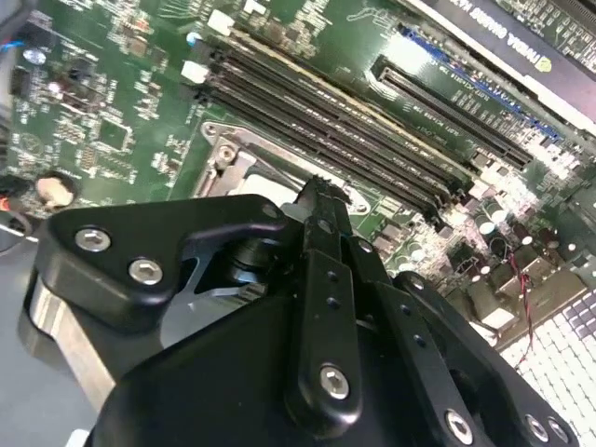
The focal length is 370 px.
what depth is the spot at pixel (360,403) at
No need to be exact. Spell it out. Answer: six centimetres
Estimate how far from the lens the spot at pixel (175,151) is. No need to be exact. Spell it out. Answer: twenty centimetres
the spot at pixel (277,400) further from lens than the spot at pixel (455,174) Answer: no
